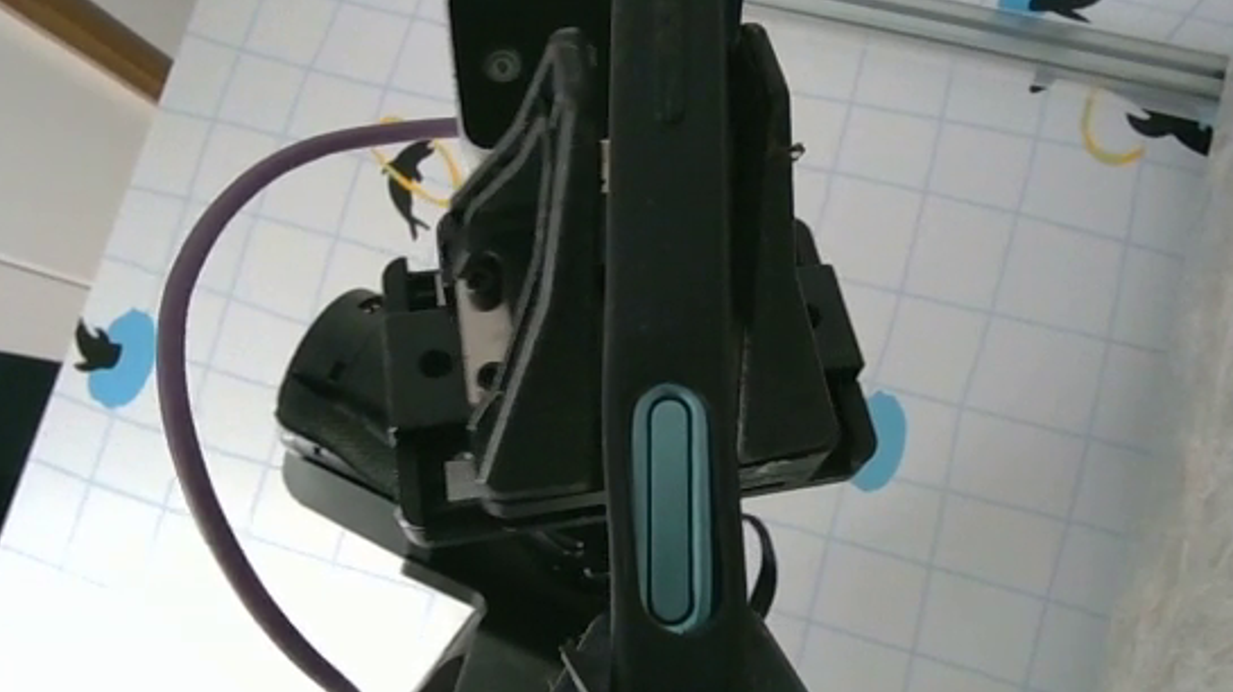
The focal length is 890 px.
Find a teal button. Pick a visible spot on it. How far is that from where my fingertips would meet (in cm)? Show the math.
Where the fingertips would meet: pixel (679, 659), depth ~ 9.5 cm
Teal button: pixel (673, 507), depth ~ 6.9 cm
Ahead = object depth - fingertip depth = 6.9 - 9.5 = -2.6 cm
Right of the fingertips ~ -0.1 cm
Down from the fingertips ~ -2.1 cm
Distance = sqrt(ahead**2 + right**2 + down**2) = sqrt((-2.6)**2 + (-0.1)**2 + (-2.1)**2) = 3.3 cm
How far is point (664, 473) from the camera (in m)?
0.069
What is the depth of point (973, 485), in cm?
73.0
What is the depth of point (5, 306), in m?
1.961
